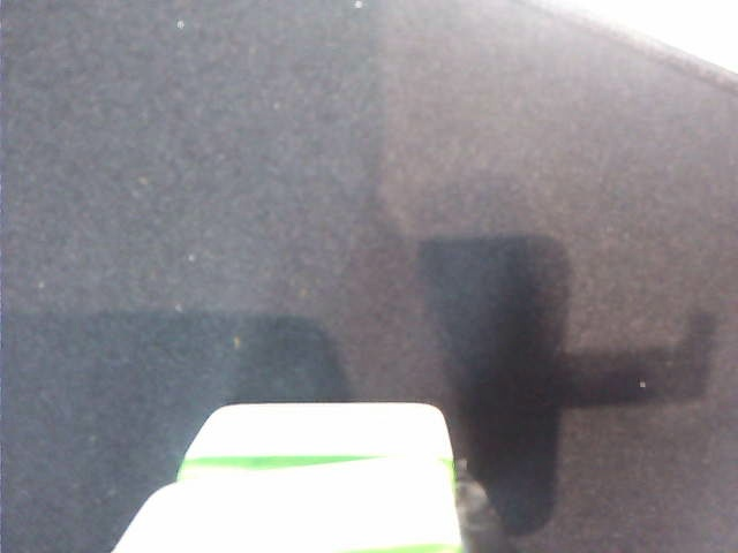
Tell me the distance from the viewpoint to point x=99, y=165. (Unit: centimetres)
9.0 cm
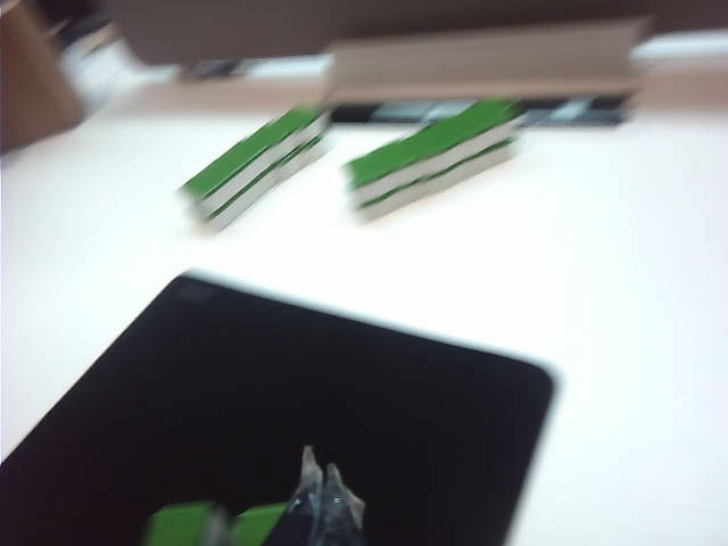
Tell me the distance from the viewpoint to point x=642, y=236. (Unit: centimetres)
40.1 cm
